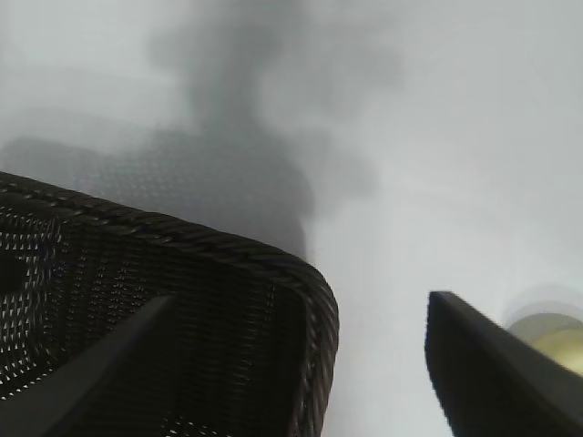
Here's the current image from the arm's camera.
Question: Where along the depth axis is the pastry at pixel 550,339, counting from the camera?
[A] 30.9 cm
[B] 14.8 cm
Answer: [A]

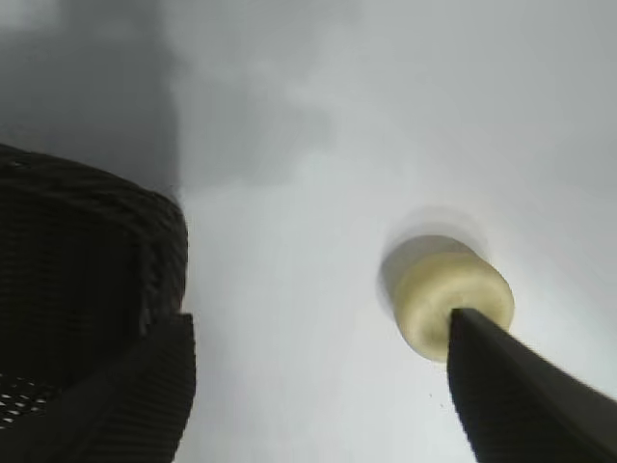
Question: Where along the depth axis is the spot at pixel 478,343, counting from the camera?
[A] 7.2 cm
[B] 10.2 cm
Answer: [B]

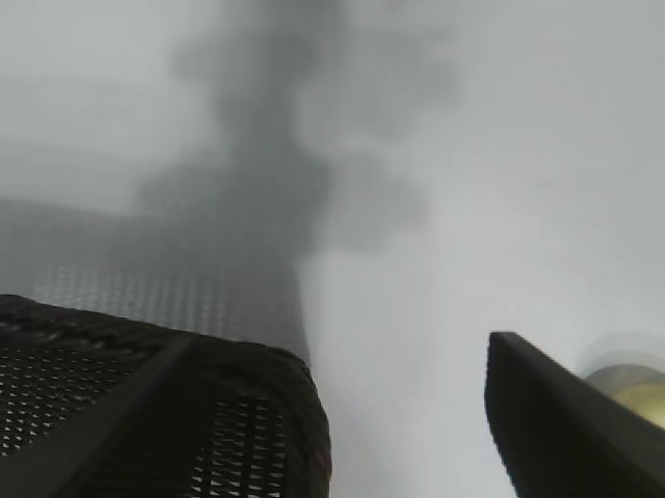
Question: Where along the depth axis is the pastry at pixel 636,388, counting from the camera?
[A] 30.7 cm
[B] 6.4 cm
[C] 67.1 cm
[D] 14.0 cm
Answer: [A]

